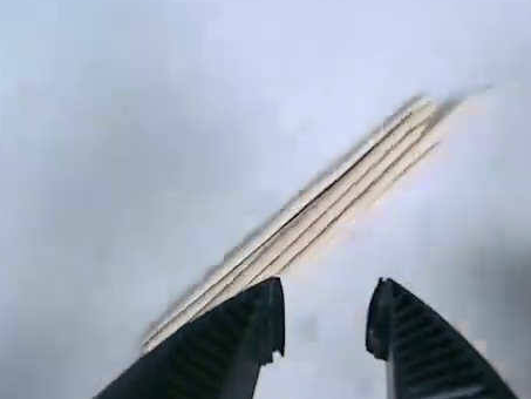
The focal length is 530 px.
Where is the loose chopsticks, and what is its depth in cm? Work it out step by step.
Location: (311, 210)
Endpoints: (287, 203), (318, 240)
Size in pixels = √((318 − 287)² + (240 − 203)²) = 48 px
Real size ≈ 2.4 cm
Distance from the camera = focal length × real size ÷ size in pixels = 530 × 2.4 ÷ 48 = 26.5 cm
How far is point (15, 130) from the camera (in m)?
0.271
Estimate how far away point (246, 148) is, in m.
0.275
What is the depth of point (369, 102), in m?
0.284
